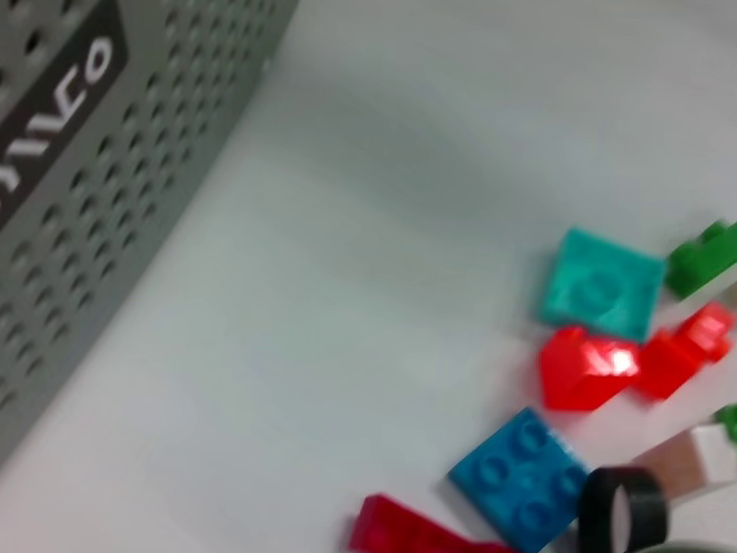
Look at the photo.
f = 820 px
With a barrier placed midway between the green block near (721,247) and the teal block near (604,285), which side of it in the image, right or left, would the arm reach to grab the teal block near (604,285)?
Answer:
left
Which side of the teal block near (604,285) would I tap, left or right as seen in the image, to move it farther from the green block near (721,247)?
Answer:
right
